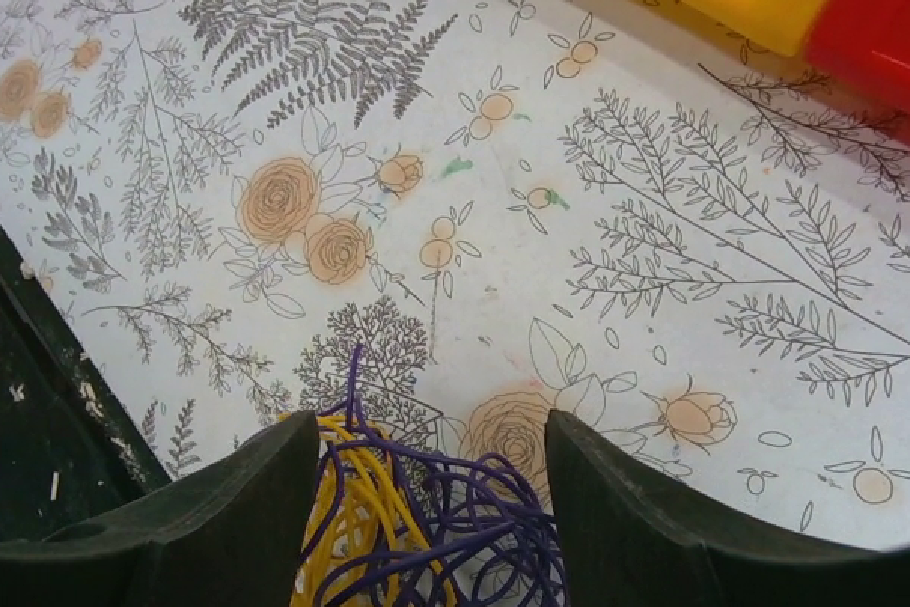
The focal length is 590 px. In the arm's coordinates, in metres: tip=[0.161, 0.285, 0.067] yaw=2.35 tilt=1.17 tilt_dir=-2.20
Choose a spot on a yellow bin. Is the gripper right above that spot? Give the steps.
Yellow bin: pixel (775, 12)
Going straight down, the gripper lands at: (489, 447)
Offset right in the picture ≈ 0.094 m
Offset up in the picture ≈ 0.111 m
Picture right, in the arm's axes = (cos(yaw), sin(yaw)) = (cos(2.35), sin(2.35)) = (-0.703, 0.711)
Picture up, in the arm's axes = (-sin(yaw), cos(yaw)) = (-0.711, -0.703)
Move = offset right × picture right + offset up × picture up = 0.094 × (-0.703, 0.711) + 0.111 × (-0.711, -0.703) = (-0.145, -0.011) m
New position = tip + move = (0.161, 0.285) + (-0.145, -0.011) = (0.016, 0.274) m
Length of the move = √((-0.145)² + (-0.011)²) = 0.145 m
Lined up (within 0.02 m)? 0.145 ≥ 0.02, so no
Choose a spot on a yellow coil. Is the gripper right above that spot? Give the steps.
Yellow coil: pixel (372, 508)
Going straight down, the gripper lands at: (489, 447)
Offset right in the picture ≈ -0.033 m
Offset up in the picture ≈ -0.019 m
Picture right, in the arm's axes = (cos(yaw), sin(yaw)) = (cos(2.35), sin(2.35)) = (-0.703, 0.711)
Picture up, in the arm's axes = (-sin(yaw), cos(yaw)) = (-0.711, -0.703)
Move = offset right × picture right + offset up × picture up = -0.033 × (-0.703, 0.711) + (-0.019) × (-0.711, -0.703) = (0.037, -0.010) m
New position = tip + move = (0.161, 0.285) + (0.037, -0.010) = (0.198, 0.275) m
Length of the move = √(0.037² + (-0.010)²) = 0.038 m
Lined up (within 0.02 m)? 0.038 ≥ 0.02, so no
